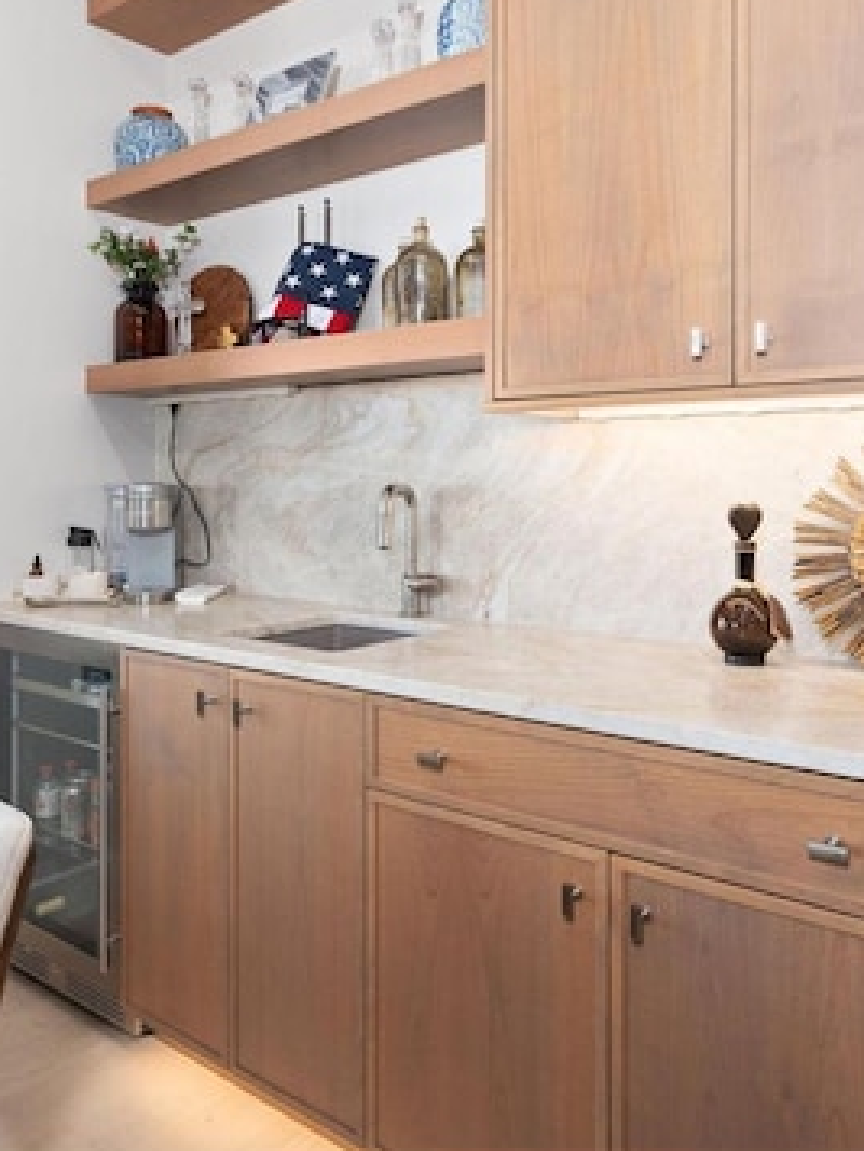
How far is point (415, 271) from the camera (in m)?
2.250
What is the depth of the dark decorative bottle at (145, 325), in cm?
288.3
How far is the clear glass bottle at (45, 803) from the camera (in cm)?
243.2
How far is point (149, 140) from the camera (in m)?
2.828
